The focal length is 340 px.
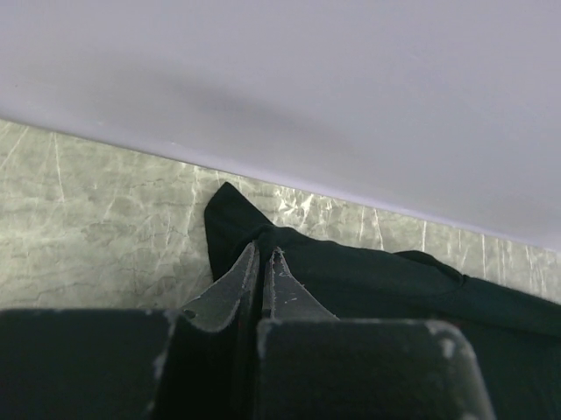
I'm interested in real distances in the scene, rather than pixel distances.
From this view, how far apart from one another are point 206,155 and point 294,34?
0.402 feet

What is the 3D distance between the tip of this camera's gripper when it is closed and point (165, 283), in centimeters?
9.1

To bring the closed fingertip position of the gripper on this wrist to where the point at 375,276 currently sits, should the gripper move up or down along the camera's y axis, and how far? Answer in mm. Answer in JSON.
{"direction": "down", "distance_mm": 43}

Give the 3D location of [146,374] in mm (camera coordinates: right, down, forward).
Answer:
(-12, 15, 31)

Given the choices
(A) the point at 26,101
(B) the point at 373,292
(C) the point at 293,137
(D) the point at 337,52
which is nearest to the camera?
(D) the point at 337,52

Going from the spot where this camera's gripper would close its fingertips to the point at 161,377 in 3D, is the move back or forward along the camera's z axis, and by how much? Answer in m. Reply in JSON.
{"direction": "back", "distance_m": 0.115}

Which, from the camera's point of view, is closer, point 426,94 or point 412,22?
point 412,22

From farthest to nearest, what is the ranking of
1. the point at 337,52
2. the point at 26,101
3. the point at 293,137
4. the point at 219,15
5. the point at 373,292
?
the point at 373,292 → the point at 293,137 → the point at 26,101 → the point at 337,52 → the point at 219,15

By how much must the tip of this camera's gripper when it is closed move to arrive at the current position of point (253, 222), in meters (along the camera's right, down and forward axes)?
(-0.013, -0.010, 0.103)

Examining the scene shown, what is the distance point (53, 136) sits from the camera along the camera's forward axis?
0.19 metres

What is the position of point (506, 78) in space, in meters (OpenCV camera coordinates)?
(0.115, -0.068, 0.171)

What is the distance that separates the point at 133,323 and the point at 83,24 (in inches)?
5.87

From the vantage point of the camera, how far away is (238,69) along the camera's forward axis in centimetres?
16.4

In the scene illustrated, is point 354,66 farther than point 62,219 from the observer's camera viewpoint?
No

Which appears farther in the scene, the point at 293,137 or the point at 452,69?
the point at 293,137

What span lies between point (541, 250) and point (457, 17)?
2.148ft

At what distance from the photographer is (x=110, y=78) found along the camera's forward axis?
168 millimetres

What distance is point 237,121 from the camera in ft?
0.69

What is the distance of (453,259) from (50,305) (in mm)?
417

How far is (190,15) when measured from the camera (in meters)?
0.13

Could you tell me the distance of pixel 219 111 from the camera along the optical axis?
0.651ft

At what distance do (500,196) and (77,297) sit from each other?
1.263ft

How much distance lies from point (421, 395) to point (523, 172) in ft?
1.09

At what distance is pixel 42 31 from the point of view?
0.458 feet

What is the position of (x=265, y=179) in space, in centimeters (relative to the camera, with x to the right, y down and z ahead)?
(-1.1, -2.6, 27.6)

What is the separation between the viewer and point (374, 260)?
0.32 m

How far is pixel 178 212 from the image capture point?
0.738 ft
